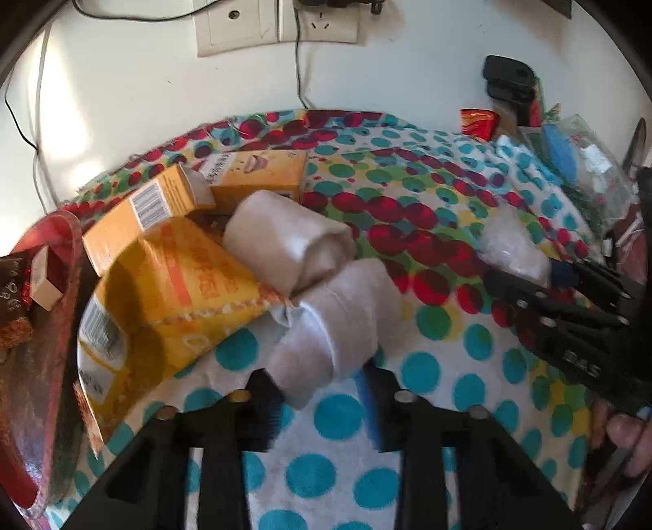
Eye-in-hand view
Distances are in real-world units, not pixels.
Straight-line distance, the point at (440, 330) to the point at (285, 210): 4.3 in.
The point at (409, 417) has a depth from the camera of 2.6 in.
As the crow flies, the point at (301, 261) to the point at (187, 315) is 2.0 in.
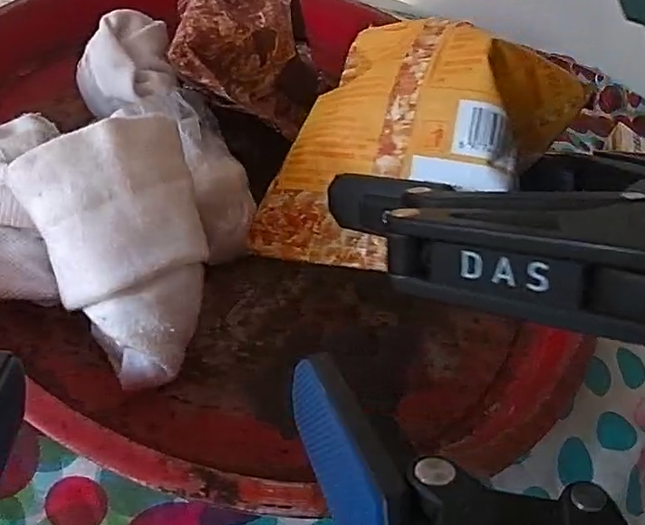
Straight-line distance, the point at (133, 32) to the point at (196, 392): 6.2 in.
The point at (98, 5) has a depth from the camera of 11.1 in.
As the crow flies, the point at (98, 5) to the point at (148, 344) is 9.2 in.
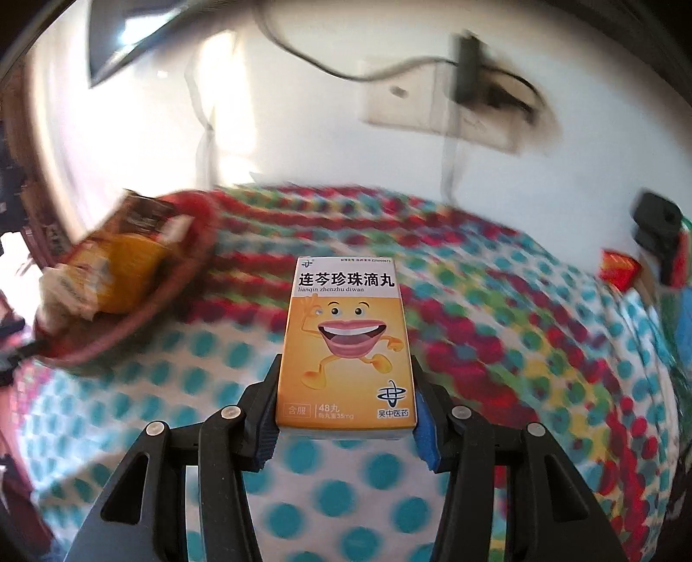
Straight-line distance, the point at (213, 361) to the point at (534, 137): 15.2 in.
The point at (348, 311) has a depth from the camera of 4.4 in.
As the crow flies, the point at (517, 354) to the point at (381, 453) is 5.2 in.
